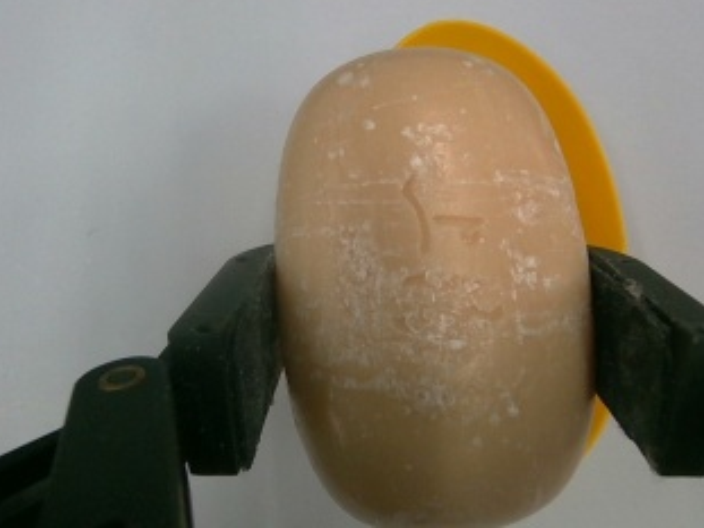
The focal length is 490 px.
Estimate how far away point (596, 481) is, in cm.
16.6
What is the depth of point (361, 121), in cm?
7.9
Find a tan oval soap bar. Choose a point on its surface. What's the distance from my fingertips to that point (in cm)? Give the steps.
Where the fingertips would meet: pixel (429, 284), depth ≈ 11.2 cm
Tan oval soap bar: pixel (433, 257), depth ≈ 7.3 cm
Forward = object depth - fingertip depth = 7.3 - 11.2 = -3.9 cm
Right of the fingertips ≈ -0.3 cm
Down from the fingertips ≈ -0.6 cm
Straight-line distance = √(forward² + right² + down²) = √((-3.9)² + (-0.3)² + (-0.6)²) = 4.0 cm
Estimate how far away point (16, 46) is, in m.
0.202
